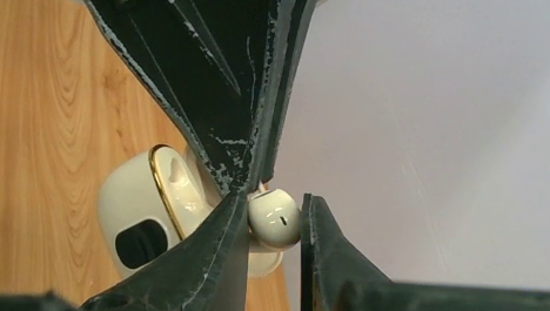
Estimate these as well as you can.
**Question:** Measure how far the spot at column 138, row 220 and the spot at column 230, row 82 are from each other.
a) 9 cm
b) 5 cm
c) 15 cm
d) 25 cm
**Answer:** b

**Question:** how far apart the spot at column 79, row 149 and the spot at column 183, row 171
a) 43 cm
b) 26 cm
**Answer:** a

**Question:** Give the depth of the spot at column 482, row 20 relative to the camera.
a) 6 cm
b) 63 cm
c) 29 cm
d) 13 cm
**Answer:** b

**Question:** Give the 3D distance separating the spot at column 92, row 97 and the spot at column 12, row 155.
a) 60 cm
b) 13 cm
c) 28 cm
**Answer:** b

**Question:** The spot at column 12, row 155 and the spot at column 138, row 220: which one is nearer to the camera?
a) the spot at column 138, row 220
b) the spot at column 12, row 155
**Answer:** a

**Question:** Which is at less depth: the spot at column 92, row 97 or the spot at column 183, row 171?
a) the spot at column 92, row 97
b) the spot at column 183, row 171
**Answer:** b

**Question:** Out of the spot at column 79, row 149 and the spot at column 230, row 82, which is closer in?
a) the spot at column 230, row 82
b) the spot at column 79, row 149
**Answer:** a

